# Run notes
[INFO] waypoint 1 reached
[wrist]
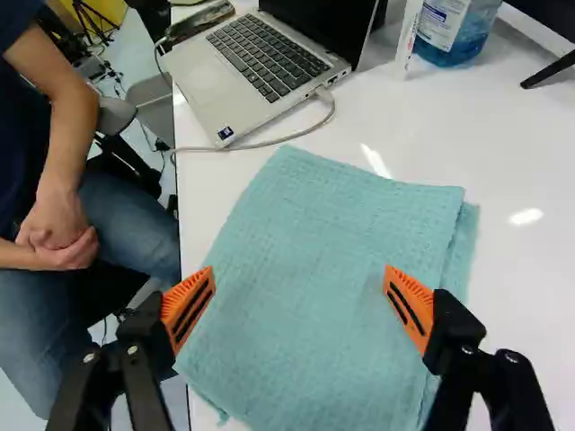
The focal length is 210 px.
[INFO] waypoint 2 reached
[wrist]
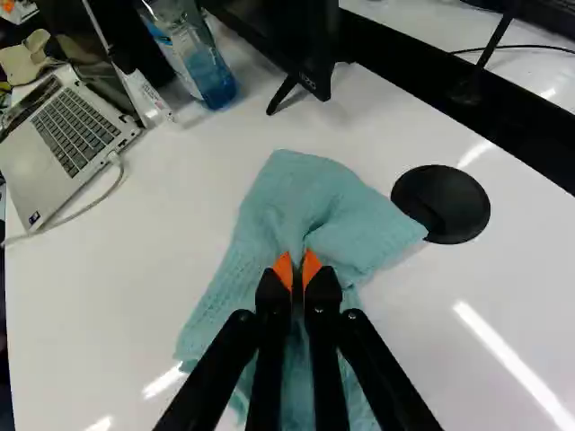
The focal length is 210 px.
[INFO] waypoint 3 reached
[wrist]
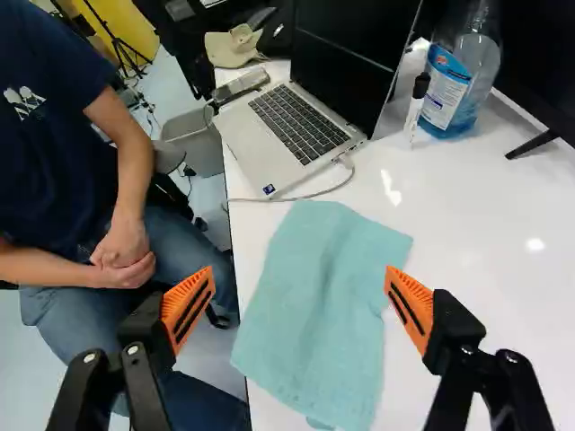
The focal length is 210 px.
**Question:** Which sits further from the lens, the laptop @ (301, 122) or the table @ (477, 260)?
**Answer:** the laptop

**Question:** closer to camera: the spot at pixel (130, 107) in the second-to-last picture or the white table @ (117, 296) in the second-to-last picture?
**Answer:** the white table @ (117, 296) in the second-to-last picture

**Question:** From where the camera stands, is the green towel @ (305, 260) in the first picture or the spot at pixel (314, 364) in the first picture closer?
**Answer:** the spot at pixel (314, 364) in the first picture

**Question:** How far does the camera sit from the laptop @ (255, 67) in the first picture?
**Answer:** 33.7 cm

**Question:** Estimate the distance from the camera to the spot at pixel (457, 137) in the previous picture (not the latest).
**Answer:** 24.0 cm

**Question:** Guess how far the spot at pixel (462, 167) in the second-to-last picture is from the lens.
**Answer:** 22.6 cm

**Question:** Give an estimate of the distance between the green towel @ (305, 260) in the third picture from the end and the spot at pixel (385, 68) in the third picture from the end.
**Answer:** 30.0 cm

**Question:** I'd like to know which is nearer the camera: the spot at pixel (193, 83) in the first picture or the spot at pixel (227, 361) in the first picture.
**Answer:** the spot at pixel (227, 361) in the first picture

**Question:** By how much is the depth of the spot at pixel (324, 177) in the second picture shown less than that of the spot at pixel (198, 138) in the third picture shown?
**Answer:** 106.3 cm

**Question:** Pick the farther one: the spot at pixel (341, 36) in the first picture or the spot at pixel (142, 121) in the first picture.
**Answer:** the spot at pixel (142, 121) in the first picture

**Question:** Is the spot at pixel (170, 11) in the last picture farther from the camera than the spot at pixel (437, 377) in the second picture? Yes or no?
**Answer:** yes

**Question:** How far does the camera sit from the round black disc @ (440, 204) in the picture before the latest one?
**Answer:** 21.4 cm

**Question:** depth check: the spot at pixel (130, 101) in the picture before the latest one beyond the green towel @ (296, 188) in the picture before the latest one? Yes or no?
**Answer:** yes

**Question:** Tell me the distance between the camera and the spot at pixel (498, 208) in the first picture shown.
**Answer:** 19.4 cm

